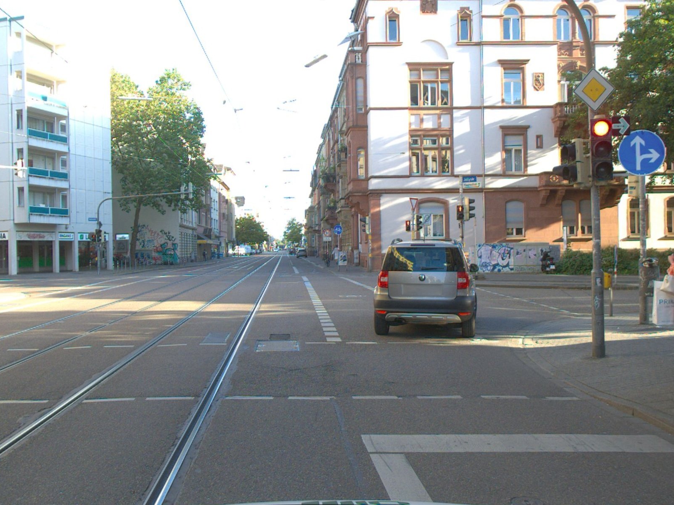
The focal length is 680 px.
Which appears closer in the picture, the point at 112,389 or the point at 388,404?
the point at 388,404

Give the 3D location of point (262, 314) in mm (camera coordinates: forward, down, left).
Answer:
(16008, 1395, 1756)

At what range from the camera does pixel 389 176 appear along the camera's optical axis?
1664 inches

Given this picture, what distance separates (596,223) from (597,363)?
36542 millimetres

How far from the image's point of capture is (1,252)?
54731 millimetres

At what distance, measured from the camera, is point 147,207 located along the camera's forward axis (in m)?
76.3

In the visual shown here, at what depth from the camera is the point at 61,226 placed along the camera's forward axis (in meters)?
55.2

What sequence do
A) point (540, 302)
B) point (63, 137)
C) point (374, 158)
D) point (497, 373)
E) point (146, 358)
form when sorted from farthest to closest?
point (63, 137)
point (374, 158)
point (540, 302)
point (146, 358)
point (497, 373)

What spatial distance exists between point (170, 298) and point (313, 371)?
48.3 feet

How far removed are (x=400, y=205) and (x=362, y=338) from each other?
31.2 metres

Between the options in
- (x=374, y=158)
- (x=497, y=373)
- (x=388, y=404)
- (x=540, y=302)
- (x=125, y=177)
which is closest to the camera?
(x=388, y=404)

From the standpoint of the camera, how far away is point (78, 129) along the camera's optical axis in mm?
57313

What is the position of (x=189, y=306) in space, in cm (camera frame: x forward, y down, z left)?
(1898, 144, 413)

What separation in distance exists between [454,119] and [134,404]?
38151mm

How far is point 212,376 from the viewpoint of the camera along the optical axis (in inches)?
324

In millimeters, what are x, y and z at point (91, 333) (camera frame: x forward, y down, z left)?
(12923, 1487, 4703)

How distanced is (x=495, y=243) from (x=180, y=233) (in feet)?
155

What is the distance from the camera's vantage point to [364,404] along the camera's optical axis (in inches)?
275

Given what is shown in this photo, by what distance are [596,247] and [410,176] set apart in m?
12.5

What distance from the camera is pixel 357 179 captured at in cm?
4376

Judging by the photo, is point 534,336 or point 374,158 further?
point 374,158

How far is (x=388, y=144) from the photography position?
1666 inches

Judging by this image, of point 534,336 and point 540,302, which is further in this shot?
point 540,302
